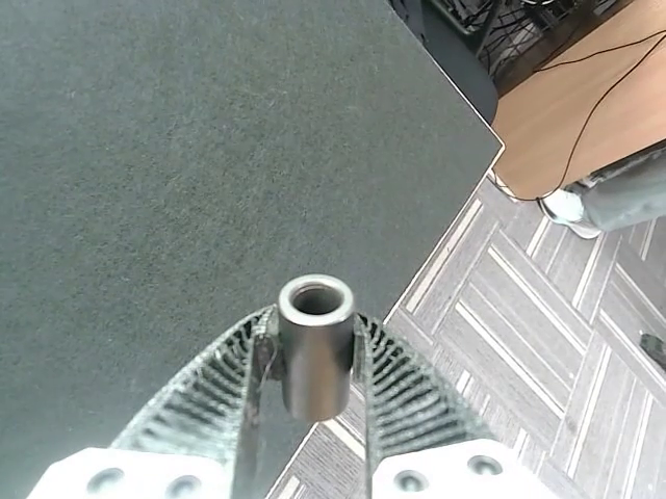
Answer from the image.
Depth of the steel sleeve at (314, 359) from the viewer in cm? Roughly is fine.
~12 cm
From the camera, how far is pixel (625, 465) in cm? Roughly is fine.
~167 cm
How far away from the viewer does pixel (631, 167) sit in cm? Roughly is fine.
~175 cm
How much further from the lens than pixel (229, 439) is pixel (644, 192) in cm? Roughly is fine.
~160 cm
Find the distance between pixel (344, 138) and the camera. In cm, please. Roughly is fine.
~37 cm
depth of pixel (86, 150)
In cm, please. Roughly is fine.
~27 cm
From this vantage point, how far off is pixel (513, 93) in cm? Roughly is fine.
~156 cm
